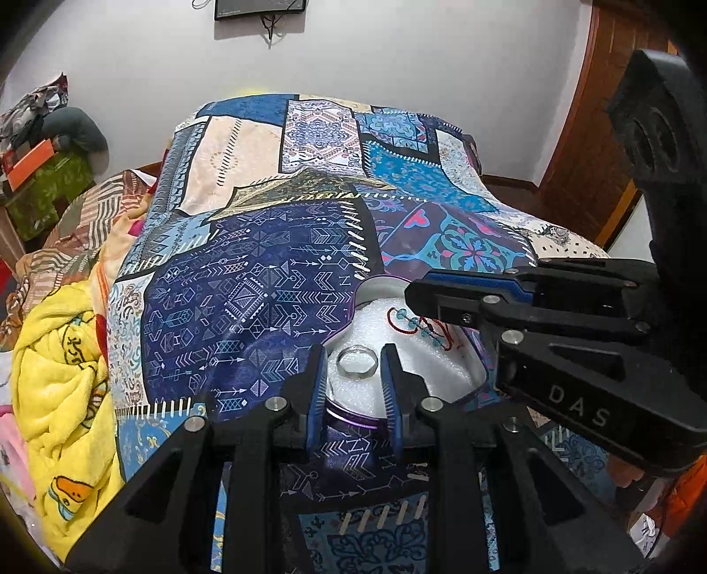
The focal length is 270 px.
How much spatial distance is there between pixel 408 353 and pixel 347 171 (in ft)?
1.361

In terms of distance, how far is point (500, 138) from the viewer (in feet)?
4.805

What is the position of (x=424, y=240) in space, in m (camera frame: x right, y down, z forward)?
(0.063, -0.040, 0.239)

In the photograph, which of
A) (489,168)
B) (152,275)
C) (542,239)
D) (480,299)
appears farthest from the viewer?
(489,168)

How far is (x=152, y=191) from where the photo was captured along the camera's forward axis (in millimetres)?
442

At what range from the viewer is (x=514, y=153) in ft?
5.166

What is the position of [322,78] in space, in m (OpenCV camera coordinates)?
(-0.156, -0.986, 1.018)

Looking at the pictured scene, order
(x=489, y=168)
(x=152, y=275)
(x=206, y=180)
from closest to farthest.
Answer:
(x=152, y=275), (x=206, y=180), (x=489, y=168)

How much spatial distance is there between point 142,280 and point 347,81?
1.315 metres

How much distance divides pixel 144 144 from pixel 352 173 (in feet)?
4.230

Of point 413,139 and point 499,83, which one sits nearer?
point 413,139

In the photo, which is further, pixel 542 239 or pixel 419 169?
pixel 419 169

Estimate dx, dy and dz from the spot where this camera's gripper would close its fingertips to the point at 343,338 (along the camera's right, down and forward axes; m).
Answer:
(-0.007, -0.003, 0.025)

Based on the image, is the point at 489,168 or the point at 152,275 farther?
the point at 489,168

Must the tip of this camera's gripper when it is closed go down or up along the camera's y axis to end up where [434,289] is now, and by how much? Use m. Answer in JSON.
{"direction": "up", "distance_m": 0.032}

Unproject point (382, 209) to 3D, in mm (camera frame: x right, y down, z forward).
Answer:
(27, -73, 255)

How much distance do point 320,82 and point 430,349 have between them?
135.3 cm

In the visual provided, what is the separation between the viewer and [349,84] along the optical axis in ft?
3.529

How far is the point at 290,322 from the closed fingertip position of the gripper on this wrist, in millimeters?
68

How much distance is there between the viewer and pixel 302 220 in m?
0.229

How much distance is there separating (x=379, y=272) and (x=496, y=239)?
15.1 cm

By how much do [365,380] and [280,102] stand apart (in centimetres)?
67.1

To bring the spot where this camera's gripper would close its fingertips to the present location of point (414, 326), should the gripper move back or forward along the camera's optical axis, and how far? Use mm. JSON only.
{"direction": "forward", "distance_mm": 37}

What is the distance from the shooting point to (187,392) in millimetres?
152

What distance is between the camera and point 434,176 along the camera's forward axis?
576 millimetres

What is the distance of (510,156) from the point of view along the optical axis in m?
1.590

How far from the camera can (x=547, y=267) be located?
11.7 centimetres
